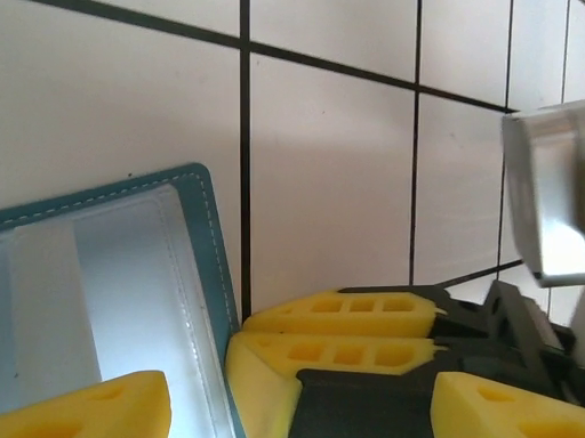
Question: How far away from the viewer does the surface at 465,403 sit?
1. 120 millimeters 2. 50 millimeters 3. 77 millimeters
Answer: 3.

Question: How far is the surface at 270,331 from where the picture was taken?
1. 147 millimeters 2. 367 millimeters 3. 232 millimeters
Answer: 1.

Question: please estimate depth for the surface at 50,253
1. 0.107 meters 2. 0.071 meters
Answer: 1.

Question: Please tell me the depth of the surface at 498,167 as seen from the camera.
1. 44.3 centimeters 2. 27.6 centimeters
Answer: 2.

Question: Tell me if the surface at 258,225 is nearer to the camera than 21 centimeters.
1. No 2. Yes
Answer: 2.

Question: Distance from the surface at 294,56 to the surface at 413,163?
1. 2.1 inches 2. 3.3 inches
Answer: 2.

